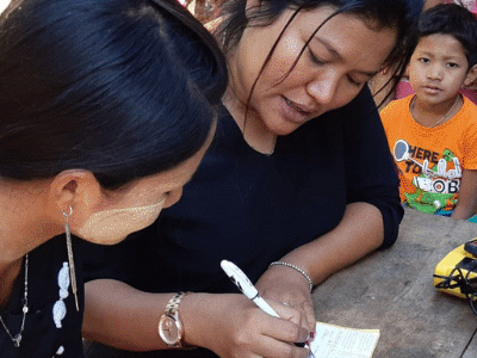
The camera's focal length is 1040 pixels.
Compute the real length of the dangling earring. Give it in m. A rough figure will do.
0.11 metres
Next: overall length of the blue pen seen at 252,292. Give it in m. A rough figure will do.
0.15 metres
